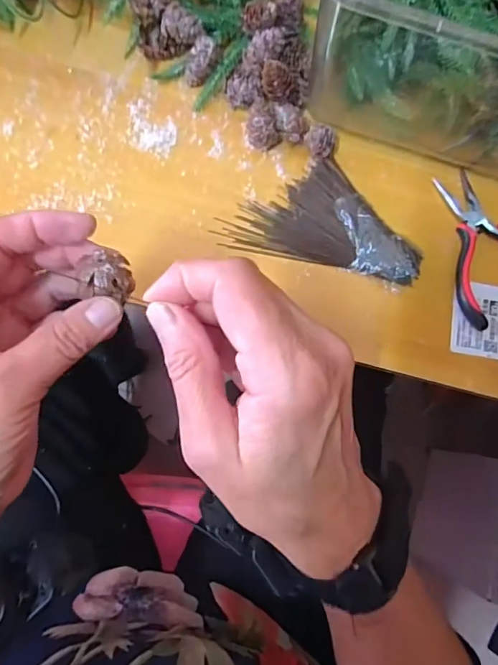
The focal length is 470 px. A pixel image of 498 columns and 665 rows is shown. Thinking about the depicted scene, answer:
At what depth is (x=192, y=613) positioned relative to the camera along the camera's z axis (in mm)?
330

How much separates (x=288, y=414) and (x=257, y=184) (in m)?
0.259

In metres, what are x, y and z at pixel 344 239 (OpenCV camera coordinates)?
(0.074, -0.072, 0.360)

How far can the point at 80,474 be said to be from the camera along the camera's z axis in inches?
17.20

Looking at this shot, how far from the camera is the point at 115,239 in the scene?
13.83 inches

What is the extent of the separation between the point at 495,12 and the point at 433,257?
0.536ft

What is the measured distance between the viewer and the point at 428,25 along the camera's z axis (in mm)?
243

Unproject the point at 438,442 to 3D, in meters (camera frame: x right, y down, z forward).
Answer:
(0.356, 0.207, 0.879)

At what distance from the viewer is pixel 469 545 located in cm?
66.0

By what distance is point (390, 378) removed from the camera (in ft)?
1.391

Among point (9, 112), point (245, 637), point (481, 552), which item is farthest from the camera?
point (481, 552)

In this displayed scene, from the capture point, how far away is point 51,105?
1.195 feet

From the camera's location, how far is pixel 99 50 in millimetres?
376

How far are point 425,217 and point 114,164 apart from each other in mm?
249

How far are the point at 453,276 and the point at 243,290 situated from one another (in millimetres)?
272

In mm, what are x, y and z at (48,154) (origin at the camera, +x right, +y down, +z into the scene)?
(-154, -137, 359)

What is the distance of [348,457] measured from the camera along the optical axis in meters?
0.186

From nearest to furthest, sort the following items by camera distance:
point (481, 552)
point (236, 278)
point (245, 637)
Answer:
1. point (236, 278)
2. point (245, 637)
3. point (481, 552)

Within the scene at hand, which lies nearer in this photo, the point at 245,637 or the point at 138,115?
the point at 245,637

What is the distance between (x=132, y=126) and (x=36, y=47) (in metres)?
0.099

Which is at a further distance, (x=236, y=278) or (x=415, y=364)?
(x=415, y=364)

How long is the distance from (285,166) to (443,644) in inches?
12.98

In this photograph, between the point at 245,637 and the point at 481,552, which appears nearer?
the point at 245,637
